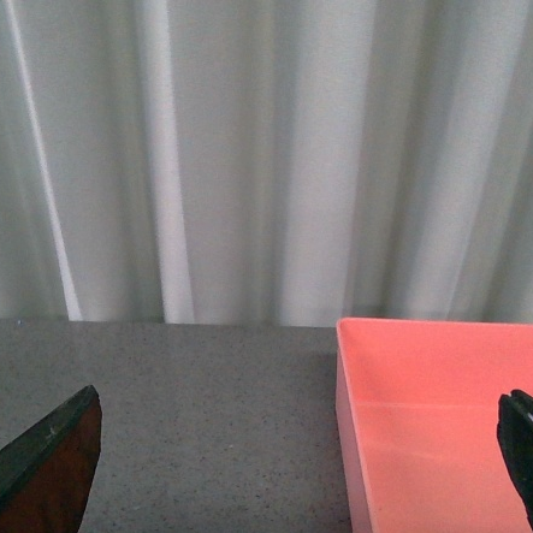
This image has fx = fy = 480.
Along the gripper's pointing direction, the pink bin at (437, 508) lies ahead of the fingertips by nineteen centimetres.
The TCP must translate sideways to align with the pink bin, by fifteen centimetres to the right.
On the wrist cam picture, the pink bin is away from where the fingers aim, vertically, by thirty centimetres down.
